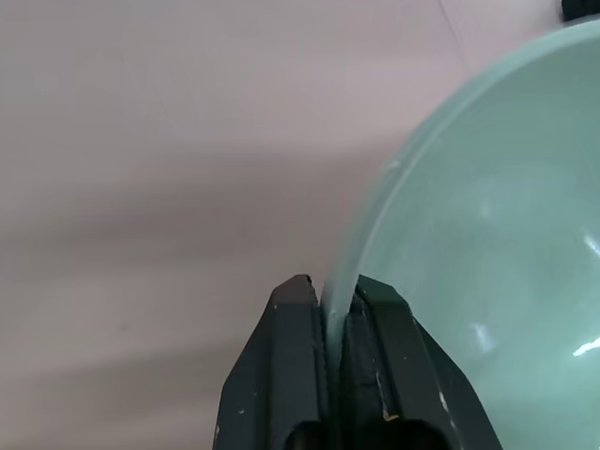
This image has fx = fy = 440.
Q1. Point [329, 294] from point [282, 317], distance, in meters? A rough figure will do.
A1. Between point [329, 294] and point [282, 317], the distance is 0.01 m.

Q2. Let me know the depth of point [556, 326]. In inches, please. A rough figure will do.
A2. The camera is separated from point [556, 326] by 5 in.

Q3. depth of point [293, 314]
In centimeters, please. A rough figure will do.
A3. Along the camera's viewing axis, point [293, 314] is 7 cm out.

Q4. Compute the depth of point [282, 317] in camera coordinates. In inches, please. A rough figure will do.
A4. The depth of point [282, 317] is 3 in.

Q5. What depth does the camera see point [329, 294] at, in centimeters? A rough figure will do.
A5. From where the picture was taken, point [329, 294] is about 7 cm away.

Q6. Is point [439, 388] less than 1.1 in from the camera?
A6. no

